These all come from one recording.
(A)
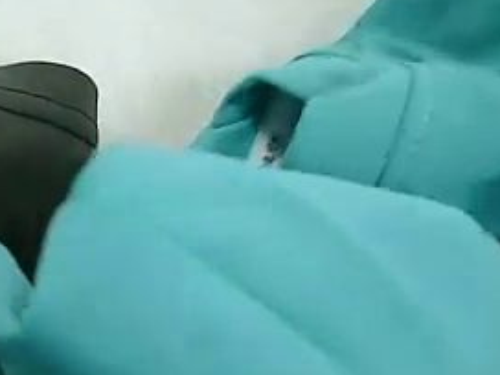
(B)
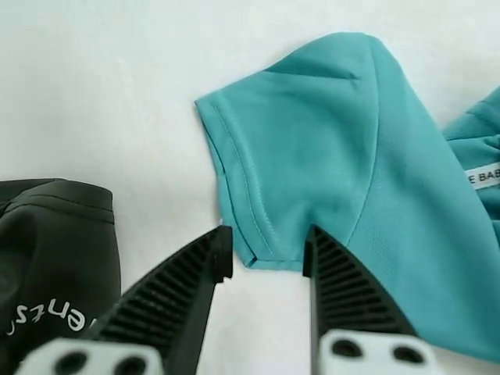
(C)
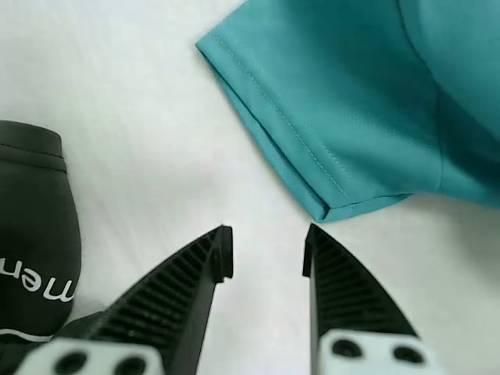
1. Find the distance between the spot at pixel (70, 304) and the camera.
I'd say 19.8 cm.
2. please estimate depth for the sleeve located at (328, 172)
Around 17.3 cm.
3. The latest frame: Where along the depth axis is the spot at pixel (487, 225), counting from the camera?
17.0 cm from the camera.
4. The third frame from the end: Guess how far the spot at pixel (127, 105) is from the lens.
It's roughly 26.4 cm from the lens.
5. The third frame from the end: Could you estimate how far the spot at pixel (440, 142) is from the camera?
17.3 cm from the camera.
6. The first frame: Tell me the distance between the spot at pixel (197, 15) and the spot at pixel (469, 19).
About 9.1 cm, straight-line.
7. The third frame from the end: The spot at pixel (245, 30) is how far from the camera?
I'd estimate 26.1 cm.
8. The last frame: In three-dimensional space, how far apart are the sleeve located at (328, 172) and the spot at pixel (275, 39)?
I get 6.9 cm.
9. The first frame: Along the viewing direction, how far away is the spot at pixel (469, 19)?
The depth is 20.2 cm.
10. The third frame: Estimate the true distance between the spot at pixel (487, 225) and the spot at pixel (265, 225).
~10.7 cm
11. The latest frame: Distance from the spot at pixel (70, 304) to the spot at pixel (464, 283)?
Roughly 20.8 cm.
